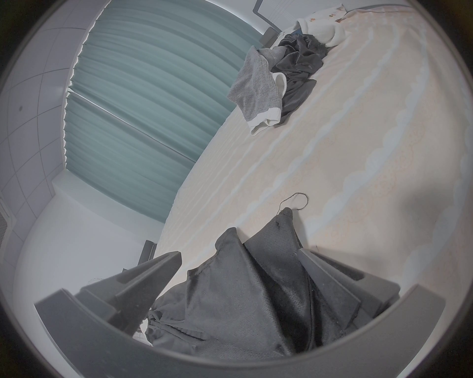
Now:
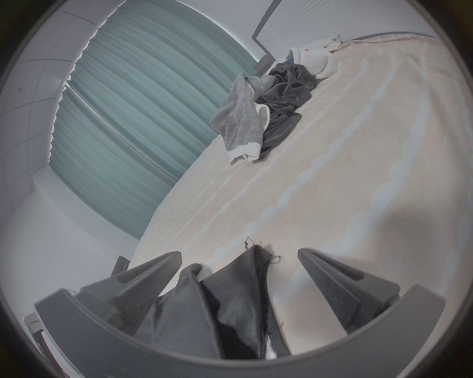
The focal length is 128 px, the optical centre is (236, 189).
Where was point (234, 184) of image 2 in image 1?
[259, 148]
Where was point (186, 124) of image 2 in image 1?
[198, 105]
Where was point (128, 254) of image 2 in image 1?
[154, 237]
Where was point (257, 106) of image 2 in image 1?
[273, 75]
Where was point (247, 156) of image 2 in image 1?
[268, 121]
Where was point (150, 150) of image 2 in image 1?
[165, 136]
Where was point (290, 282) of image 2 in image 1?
[321, 213]
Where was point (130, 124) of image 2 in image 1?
[142, 114]
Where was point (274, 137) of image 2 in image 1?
[292, 102]
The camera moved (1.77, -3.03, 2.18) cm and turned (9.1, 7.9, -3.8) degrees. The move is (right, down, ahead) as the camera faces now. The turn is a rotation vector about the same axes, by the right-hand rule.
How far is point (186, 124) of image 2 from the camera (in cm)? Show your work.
In image 1: (198, 105)
Lens distortion: too large to triangulate
Depth ~ 131.4 cm
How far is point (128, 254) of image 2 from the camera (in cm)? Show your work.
In image 1: (154, 237)
Lens distortion: too large to triangulate
Depth ~ 179.0 cm
